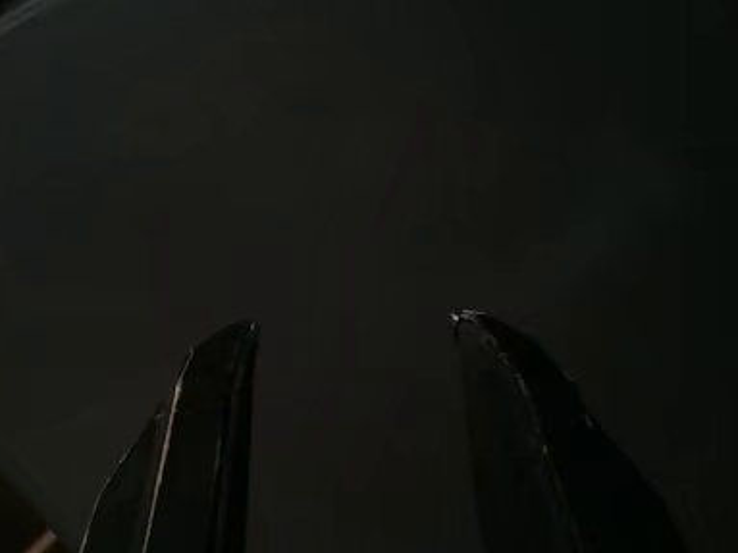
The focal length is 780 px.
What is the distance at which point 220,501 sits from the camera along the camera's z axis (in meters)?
0.076

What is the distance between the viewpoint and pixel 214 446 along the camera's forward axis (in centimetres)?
8.2

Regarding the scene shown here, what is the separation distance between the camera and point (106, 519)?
75 mm

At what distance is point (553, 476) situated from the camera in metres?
0.078
